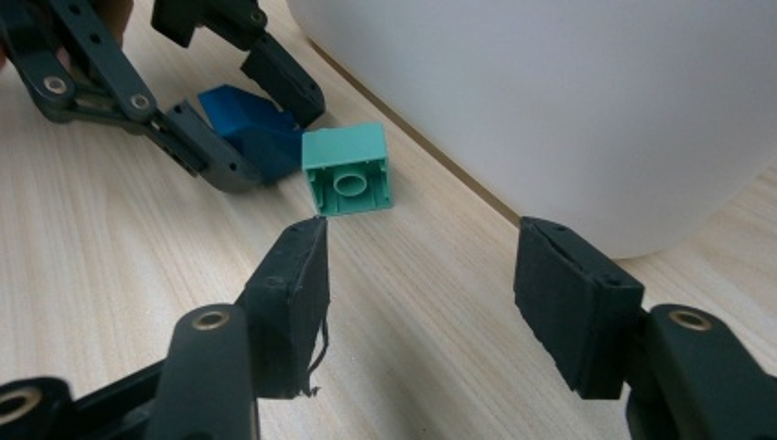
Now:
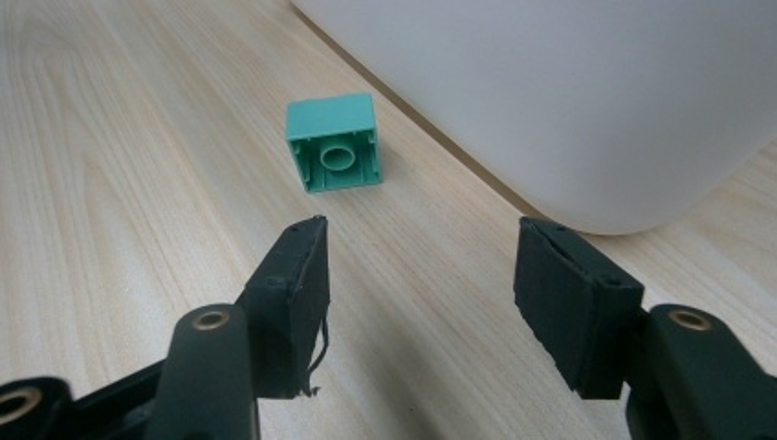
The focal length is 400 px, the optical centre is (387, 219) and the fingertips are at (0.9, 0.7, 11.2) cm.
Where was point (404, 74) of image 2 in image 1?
[414, 105]
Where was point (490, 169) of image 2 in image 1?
[495, 193]
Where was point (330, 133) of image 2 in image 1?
[343, 163]
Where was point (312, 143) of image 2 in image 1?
[326, 172]
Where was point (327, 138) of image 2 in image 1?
[340, 166]
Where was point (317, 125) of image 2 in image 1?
[332, 155]
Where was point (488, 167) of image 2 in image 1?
[494, 193]
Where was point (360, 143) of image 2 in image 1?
[372, 171]
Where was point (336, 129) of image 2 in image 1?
[349, 158]
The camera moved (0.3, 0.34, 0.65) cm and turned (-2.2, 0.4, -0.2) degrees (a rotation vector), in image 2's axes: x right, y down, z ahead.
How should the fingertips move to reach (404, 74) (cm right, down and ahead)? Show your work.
Same point in image 1: (414, 105)
Lens distortion: small, but there's too little parallax to triangulate reliably
Depth by eye ≈ 16.5 cm
Right of the camera = (x - centre x) · depth / focal length = (404 - 387) · 16.5 / 400 = 0.7 cm
Down from the camera = (y - centre y) · depth / focal length = (74 - 219) · 16.5 / 400 = -6.0 cm
From the fingertips = (right, down, depth) - fingertips = (0.7, -6.0, 16.5) - (0.9, 0.7, 11.2) = (-0.2, -6.7, 5.3) cm
Between the fingers? no
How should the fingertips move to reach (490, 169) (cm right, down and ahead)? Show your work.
Same point in image 1: (495, 193)
Lens distortion: small
Without the rotation = (495, 193) rotated by (2.2, -0.4, 0.2) degrees = (492, 178)
Disparity in y = 178 - 169 = 9 px, too small to triangulate
Depth by eye ≈ 15.1 cm
Right of the camera = (x - centre x) · depth / focal length = (490 - 387) · 15.1 / 400 = 3.9 cm
Down from the camera = (y - centre y) · depth / focal length = (169 - 219) · 15.1 / 400 = -1.9 cm
From the fingertips = (right, down, depth) - fingertips = (3.9, -1.9, 15.1) - (0.9, 0.7, 11.2) = (3.0, -2.6, 3.9) cm
Between the fingers? no
